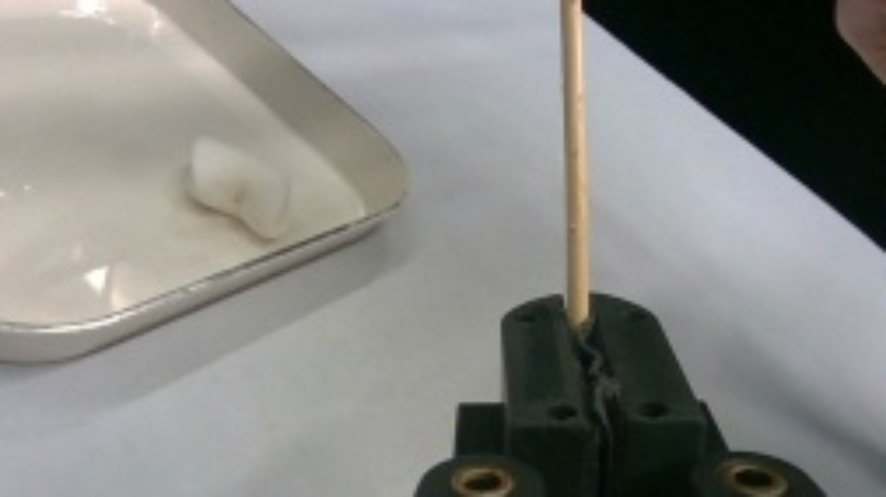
> If the robot kept only the right half of the image, would the marshmallow at pixel (236, 183) still be visible?
No.
> If the shallow white rectangular tray at pixel (8, 64) is the target, which direction of camera turn would worsen the aim, right or left?
Right.
